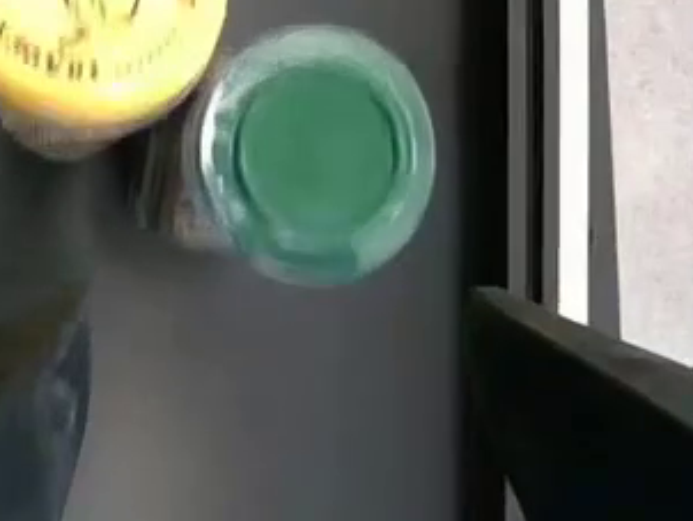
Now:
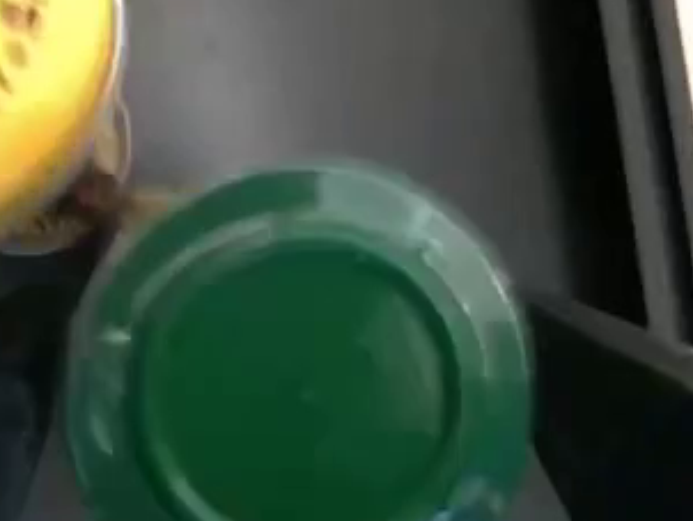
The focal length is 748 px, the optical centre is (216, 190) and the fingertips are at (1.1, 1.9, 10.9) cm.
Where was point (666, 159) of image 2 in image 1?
[536, 152]
